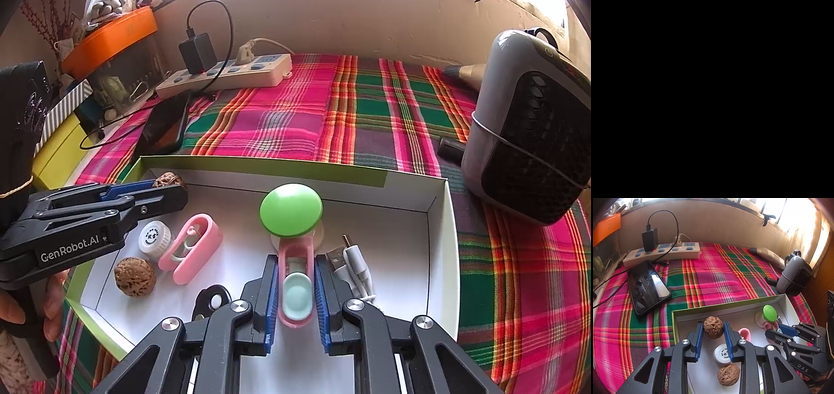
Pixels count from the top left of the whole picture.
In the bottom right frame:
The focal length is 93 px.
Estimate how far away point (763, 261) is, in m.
0.35
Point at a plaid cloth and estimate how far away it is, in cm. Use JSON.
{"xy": [713, 276], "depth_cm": 20.6}
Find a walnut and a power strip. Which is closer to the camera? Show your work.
Walnut: pixel (713, 329), depth ≈ 10.7 cm
Power strip: pixel (679, 255), depth ≈ 22.1 cm
Comparison: 10.7 < 22.1
Answer: walnut
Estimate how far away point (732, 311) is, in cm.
15.2
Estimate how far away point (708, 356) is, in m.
0.11
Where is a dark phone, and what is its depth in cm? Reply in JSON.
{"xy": [648, 287], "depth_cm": 14.7}
